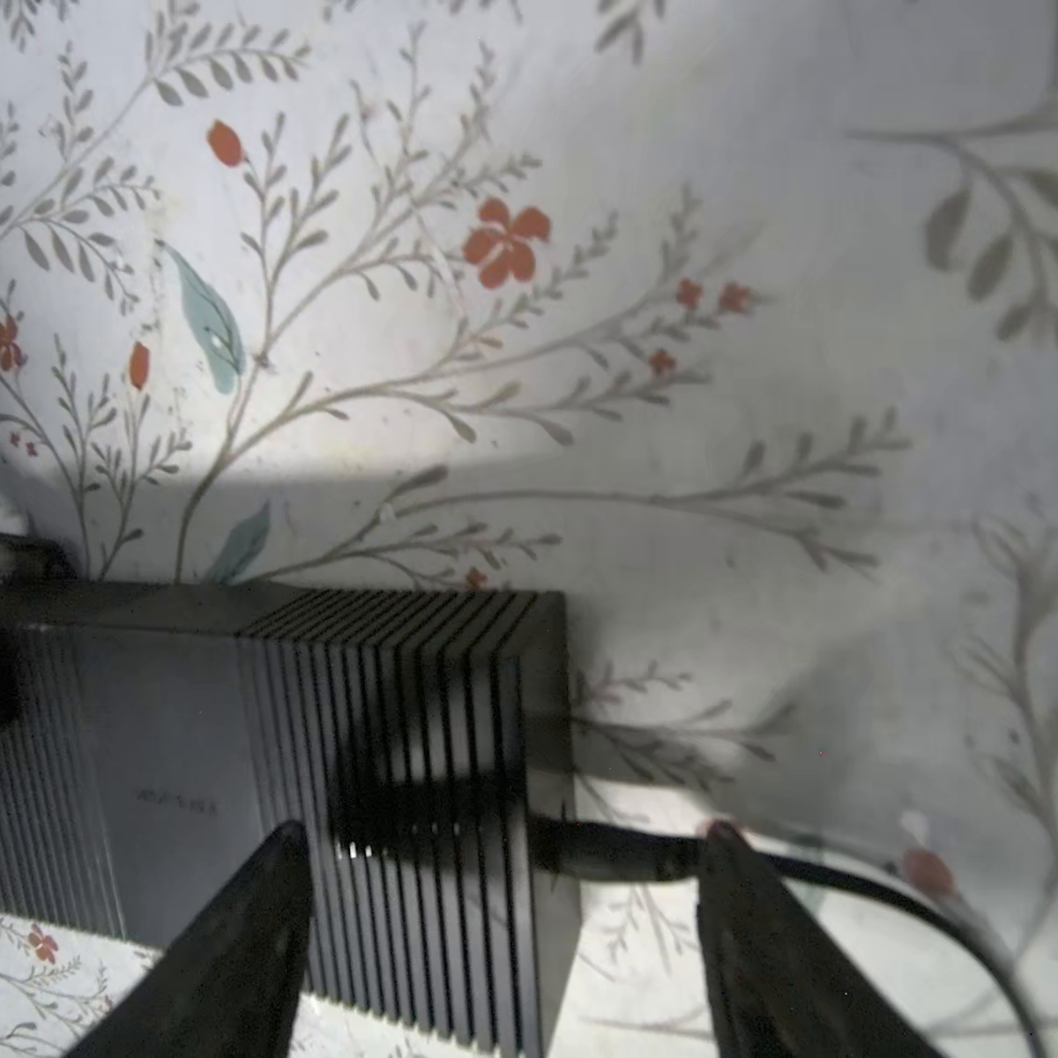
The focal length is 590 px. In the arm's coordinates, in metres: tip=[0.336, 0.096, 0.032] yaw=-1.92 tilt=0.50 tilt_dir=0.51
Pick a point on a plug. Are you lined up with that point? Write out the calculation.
Plug: at (604, 856)
Spot straight below the gripper: (498, 855)
Error right in the picture ≈ 0.014 m
Error up in the picture ≈ -0.008 m
Picture right, in the arm's axes = (cos(yaw), sin(yaw)) = (cos(-1.92), sin(-1.92)) = (-0.342, -0.940)
Picture up, in the arm's axes = (-sin(yaw), cos(yaw)) = (0.940, -0.342)
Move = error right × picture right + error up × picture up = 0.014 × (-0.342, -0.940) + (-0.008) × (0.940, -0.342) = (-0.012, -0.010) m
Target = tip + move = (0.336, 0.096) + (-0.012, -0.010) = (0.324, 0.086) m
Distance to move = √((-0.012)² + (-0.010)²) = 0.016 m
Lined up (within 0.02 m)? 0.016 < 0.02, so yes
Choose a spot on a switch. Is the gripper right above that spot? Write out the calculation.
Switch: at (183, 733)
Spot straight below the gripper: (498, 855)
Error right in the picture ≈ -0.061 m
Error up in the picture ≈ 0.011 m
Picture right, in the arm's axes = (cos(yaw), sin(yaw)) = (cos(-1.92), sin(-1.92)) = (-0.342, -0.940)
Picture up, in the arm's axes = (-sin(yaw), cos(yaw)) = (0.940, -0.342)
Move = error right × picture right + error up × picture up = -0.061 × (-0.342, -0.940) + 0.011 × (0.940, -0.342) = (0.031, 0.054) m
Target = tip + move = (0.336, 0.096) + (0.031, 0.054) = (0.367, 0.150) m
Distance to move = √(0.031² + 0.054²) = 0.062 m
Lined up (within 0.02 m)? 0.062 ≥ 0.02, so no
